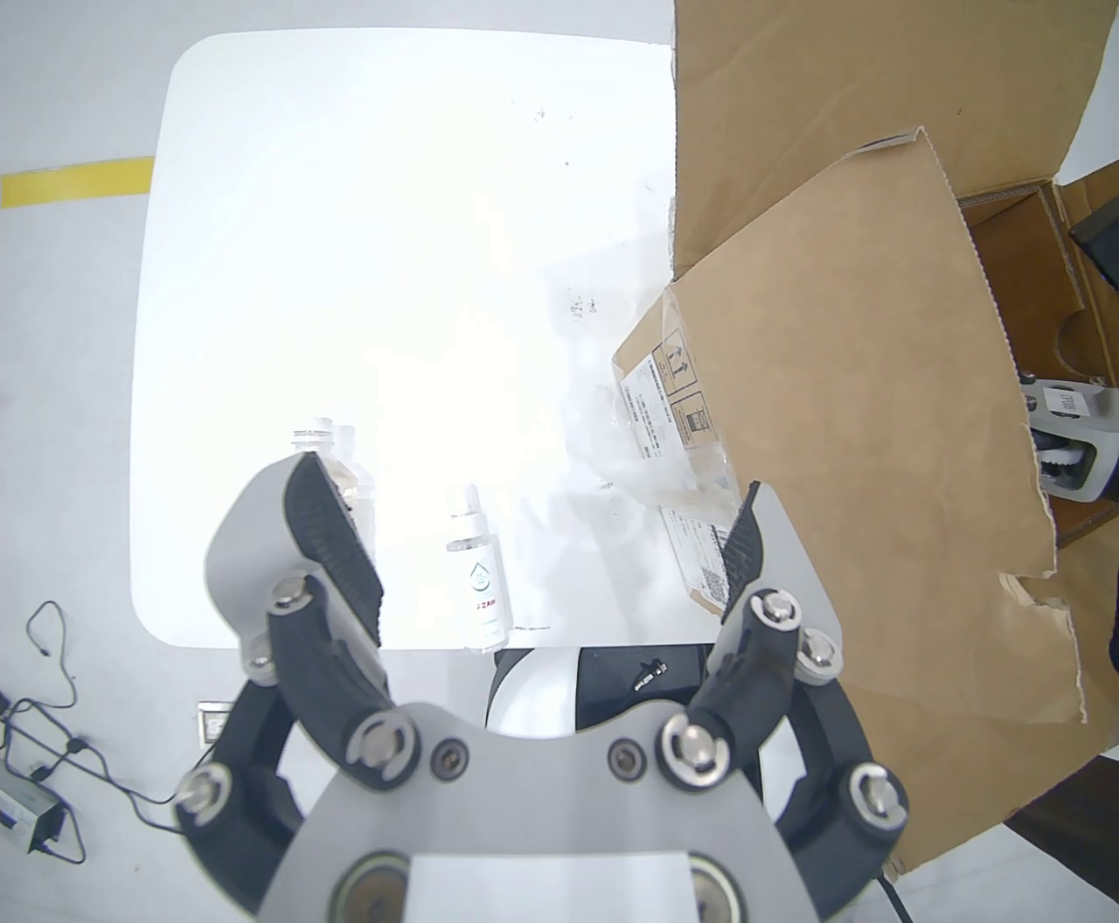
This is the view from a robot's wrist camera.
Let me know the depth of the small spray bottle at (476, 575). 33.7 cm
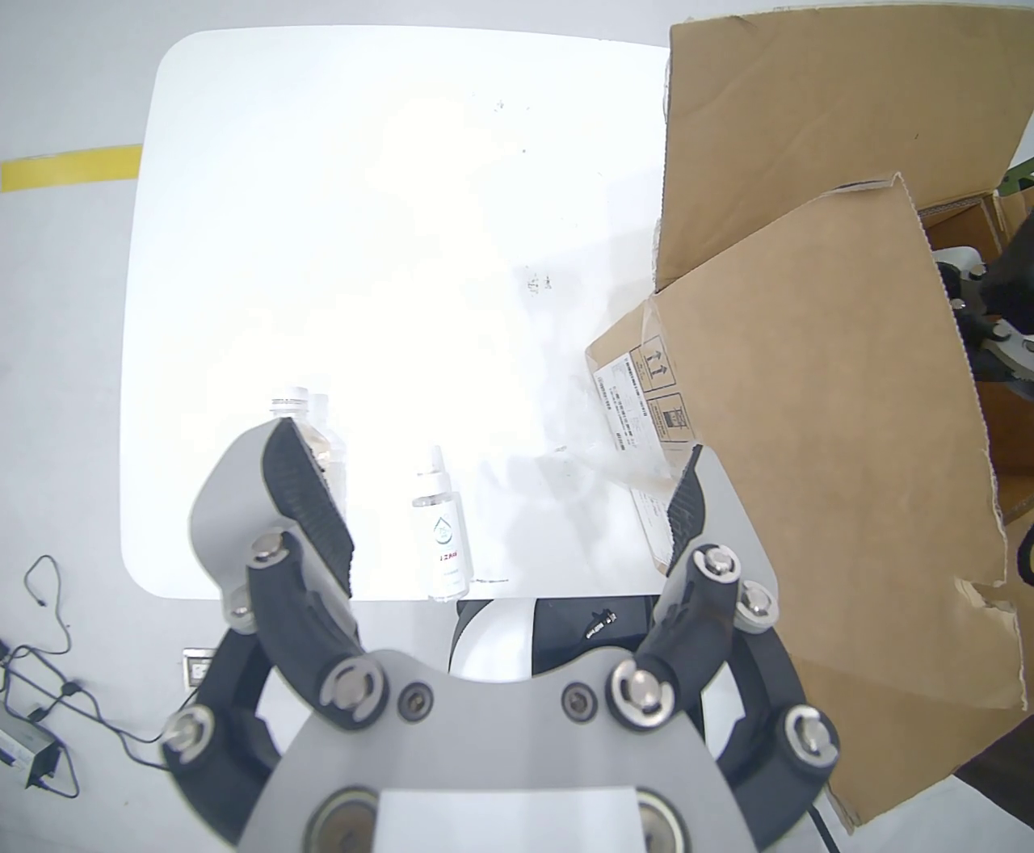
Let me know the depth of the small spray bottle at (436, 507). 33.8 cm
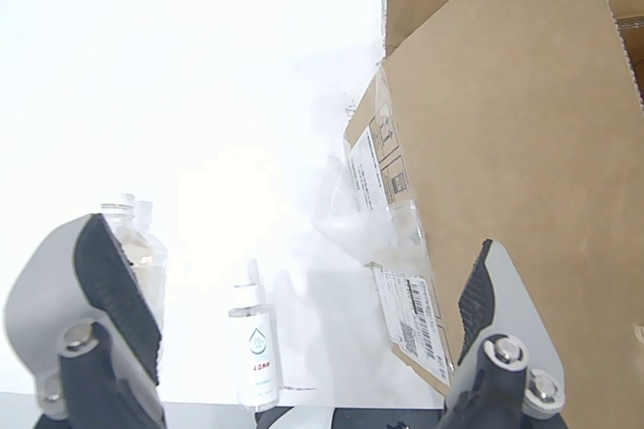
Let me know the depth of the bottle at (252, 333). 33.6 cm
